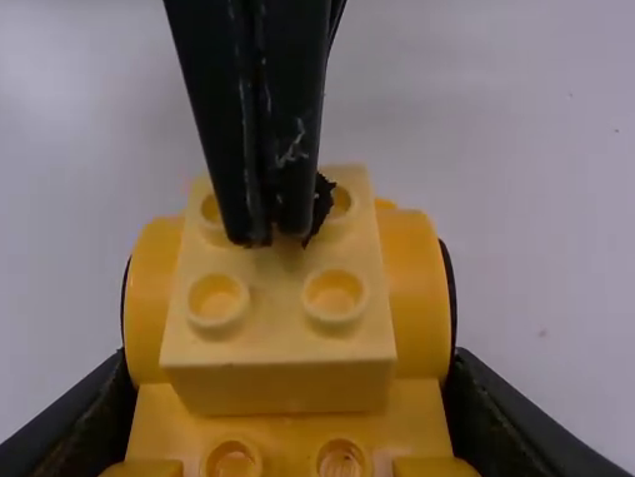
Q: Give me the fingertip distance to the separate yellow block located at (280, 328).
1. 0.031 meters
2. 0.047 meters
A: 1.
